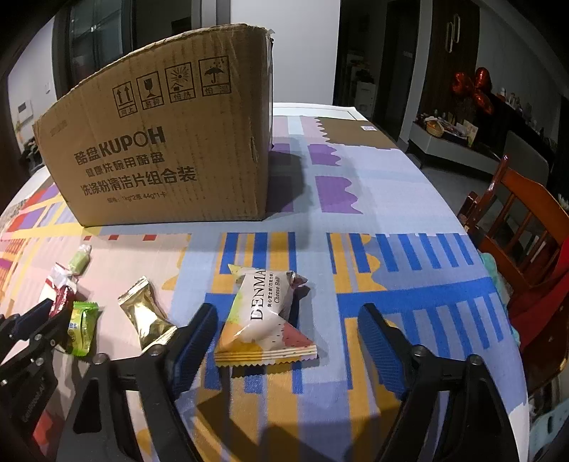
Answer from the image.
Is point <418, 149> nearer to the camera than point <338, 209>, or the other way round? Point <338, 209>
Determine whether point <421, 276> is positioned farther from the camera than point <180, 357>. Yes
Order point <226, 382> and point <276, 213> by distance to the camera: which is closest? Point <226, 382>
Tell me the distance from the viewpoint to point <190, 290>. Round it. 0.14 meters
Determine the distance from point <418, 149> to point <421, 276>. Round it. 2.38 meters
